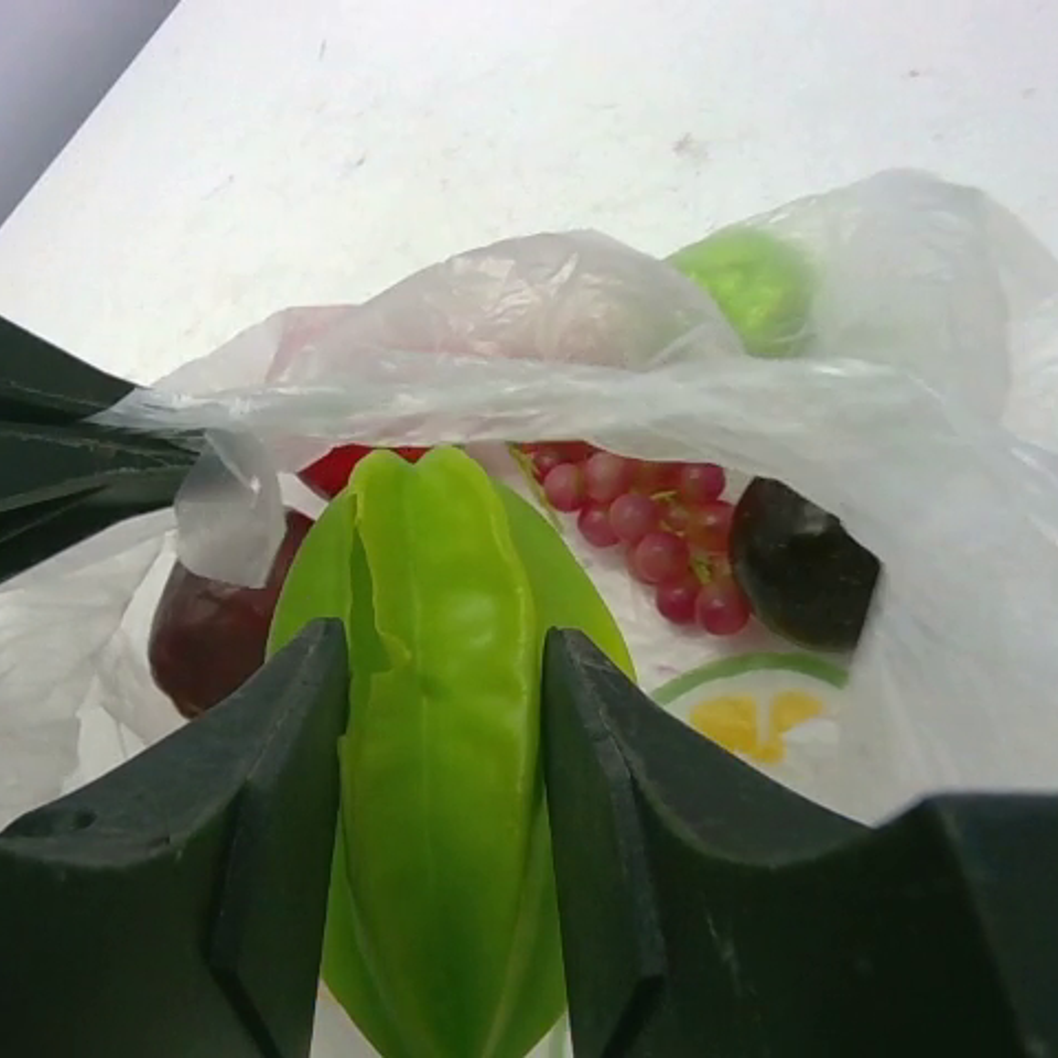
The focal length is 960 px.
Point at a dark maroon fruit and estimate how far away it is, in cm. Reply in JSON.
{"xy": [803, 563], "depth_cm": 27.2}
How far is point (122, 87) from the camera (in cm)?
72.5
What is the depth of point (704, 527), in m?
0.316
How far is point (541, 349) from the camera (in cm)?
22.5
